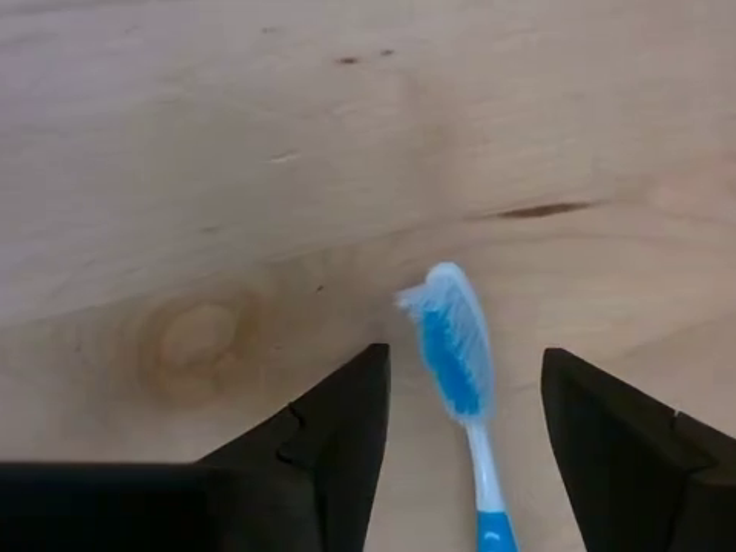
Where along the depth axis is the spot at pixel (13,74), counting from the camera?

Estimated at 8.2 centimeters.

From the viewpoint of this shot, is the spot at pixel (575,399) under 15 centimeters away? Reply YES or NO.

YES

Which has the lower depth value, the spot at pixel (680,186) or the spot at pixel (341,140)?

Looks like the spot at pixel (341,140).

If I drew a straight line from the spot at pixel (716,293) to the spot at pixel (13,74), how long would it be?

It's about 16.0 centimeters.

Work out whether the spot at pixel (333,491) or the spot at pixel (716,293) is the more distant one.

The farther one is the spot at pixel (716,293).

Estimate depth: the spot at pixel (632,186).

It's roughly 11.2 centimeters from the lens.

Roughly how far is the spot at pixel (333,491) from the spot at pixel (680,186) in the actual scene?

Close to 10.9 centimeters.

